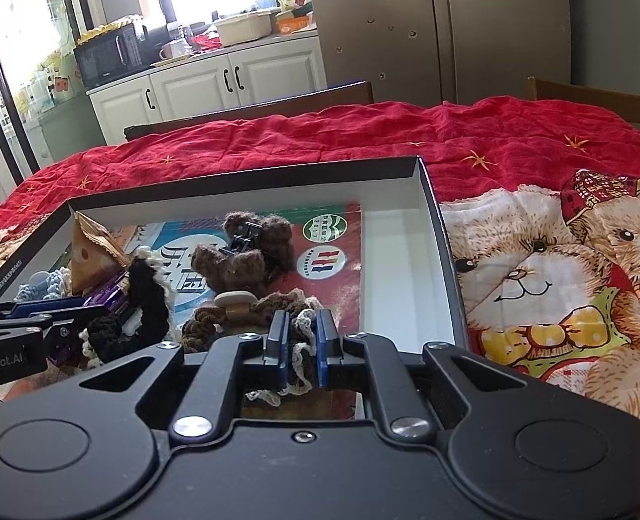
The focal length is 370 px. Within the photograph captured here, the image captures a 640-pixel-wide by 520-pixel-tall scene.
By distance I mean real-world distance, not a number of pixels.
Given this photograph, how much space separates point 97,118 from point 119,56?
0.425 m

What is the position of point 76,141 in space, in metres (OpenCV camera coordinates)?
(-1.403, -0.660, 1.724)

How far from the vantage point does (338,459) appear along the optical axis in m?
0.052

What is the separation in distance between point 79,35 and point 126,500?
251.8 centimetres

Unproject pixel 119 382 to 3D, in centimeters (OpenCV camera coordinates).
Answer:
(-4.4, 2.9, 7.2)

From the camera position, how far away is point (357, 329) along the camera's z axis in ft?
0.582

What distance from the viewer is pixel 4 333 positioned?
0.372ft

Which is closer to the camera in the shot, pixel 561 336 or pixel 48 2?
pixel 561 336

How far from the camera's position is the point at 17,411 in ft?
0.155

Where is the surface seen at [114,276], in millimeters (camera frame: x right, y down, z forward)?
(-139, 13, 224)

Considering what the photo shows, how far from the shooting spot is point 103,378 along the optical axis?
69mm

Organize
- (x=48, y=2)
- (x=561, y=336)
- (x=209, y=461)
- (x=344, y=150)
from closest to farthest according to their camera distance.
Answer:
(x=209, y=461)
(x=561, y=336)
(x=344, y=150)
(x=48, y=2)

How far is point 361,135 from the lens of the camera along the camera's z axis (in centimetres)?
37.1

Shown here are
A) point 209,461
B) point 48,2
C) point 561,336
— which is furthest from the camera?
point 48,2

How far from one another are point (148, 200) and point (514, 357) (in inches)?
11.11

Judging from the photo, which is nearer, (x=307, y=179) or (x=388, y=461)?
(x=388, y=461)

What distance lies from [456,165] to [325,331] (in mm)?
236

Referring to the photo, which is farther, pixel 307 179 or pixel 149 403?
pixel 307 179

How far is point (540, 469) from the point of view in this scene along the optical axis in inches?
1.69

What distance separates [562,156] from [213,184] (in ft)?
0.981

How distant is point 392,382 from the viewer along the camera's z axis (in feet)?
0.241

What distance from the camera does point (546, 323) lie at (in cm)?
16.1

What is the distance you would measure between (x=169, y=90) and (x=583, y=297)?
1876 mm
